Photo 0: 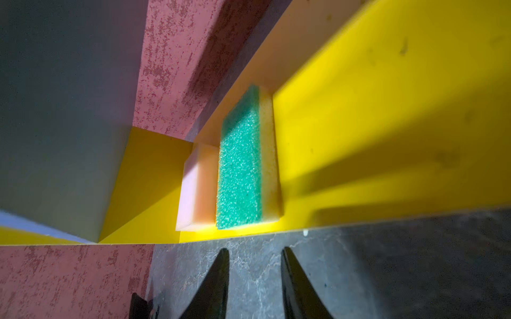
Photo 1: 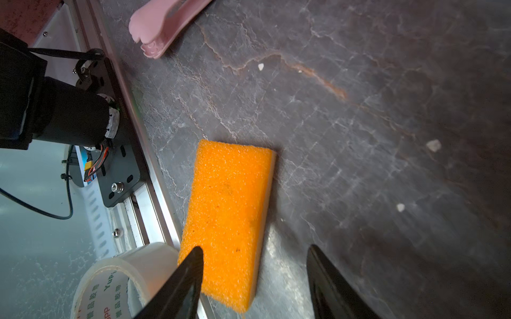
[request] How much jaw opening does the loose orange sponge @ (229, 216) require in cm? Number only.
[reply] 6.9
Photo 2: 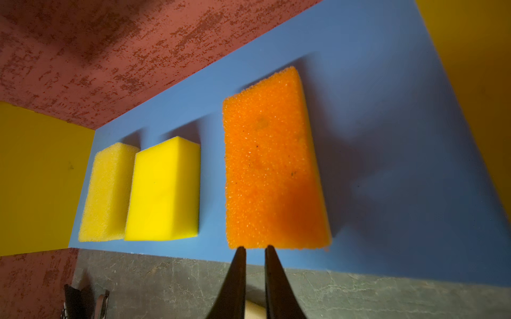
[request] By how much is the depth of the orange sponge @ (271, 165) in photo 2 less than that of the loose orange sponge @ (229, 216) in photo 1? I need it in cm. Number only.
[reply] 2.1
